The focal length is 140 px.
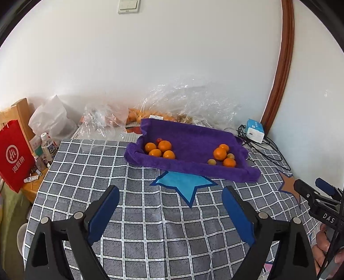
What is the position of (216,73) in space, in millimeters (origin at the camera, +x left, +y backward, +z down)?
(-204, -551, -303)

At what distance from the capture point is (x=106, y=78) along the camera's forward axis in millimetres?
510

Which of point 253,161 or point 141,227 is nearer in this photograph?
point 141,227

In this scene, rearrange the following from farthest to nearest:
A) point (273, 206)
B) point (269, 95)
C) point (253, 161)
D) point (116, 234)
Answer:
1. point (269, 95)
2. point (253, 161)
3. point (273, 206)
4. point (116, 234)

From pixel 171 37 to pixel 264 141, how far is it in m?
0.662

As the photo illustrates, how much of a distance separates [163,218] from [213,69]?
59.7 centimetres

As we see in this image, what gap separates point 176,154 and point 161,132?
11.8 cm

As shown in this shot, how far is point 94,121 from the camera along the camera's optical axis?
419 millimetres

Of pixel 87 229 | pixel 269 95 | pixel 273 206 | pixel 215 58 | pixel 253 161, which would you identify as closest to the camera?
pixel 87 229

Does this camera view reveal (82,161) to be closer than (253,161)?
Yes

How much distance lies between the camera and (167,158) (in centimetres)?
36.5

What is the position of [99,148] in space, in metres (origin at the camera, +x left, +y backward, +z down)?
(0.221, -0.376, 0.024)

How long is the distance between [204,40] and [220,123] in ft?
1.263

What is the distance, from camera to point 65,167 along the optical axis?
295 millimetres

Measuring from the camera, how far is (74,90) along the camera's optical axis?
507mm

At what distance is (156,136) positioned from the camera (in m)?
0.470

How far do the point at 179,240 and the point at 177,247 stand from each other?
1.6 cm

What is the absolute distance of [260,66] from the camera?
524 mm

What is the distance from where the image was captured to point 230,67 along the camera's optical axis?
1.754 feet

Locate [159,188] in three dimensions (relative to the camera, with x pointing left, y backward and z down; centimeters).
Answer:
(3.0, -30.1, 11.3)

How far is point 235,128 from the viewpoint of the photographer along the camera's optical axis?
0.654 m

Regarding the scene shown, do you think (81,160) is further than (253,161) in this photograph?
No

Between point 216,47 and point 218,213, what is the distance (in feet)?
2.038
